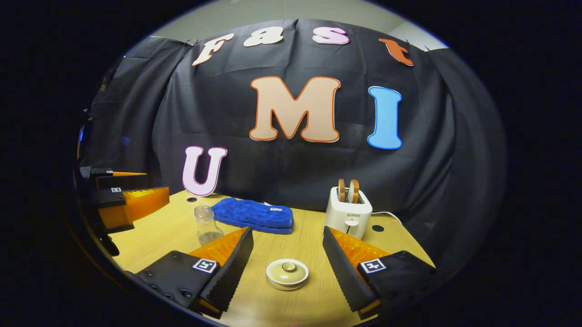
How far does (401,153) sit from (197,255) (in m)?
0.699

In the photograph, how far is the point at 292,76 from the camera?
53.1cm

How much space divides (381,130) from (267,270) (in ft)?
2.160

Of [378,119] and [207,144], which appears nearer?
[378,119]

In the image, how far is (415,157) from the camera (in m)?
0.468

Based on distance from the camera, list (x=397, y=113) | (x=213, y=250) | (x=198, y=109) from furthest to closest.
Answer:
(x=198, y=109)
(x=397, y=113)
(x=213, y=250)

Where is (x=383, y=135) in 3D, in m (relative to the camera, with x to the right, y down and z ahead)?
(0.381, -0.156, 0.510)

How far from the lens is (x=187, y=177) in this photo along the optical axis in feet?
2.105

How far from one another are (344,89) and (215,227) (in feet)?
2.279

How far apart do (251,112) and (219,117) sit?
0.173 meters

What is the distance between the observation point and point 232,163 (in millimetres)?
691

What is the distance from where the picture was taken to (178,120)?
1.804ft

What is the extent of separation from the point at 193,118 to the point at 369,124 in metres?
0.857

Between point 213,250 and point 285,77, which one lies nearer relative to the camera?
point 213,250

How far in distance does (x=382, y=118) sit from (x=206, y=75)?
0.875m

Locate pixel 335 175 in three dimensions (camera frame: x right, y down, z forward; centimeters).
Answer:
(18.8, 4.0, 61.0)

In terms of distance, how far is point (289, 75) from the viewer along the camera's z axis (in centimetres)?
53.1

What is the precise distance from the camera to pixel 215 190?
0.753 m

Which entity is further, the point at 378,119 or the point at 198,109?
the point at 198,109

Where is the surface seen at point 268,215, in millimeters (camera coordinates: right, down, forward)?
(-86, 202, 520)

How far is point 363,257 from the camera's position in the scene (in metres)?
0.078

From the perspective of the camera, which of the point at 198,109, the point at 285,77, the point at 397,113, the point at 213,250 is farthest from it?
the point at 198,109

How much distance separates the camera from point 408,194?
0.502m
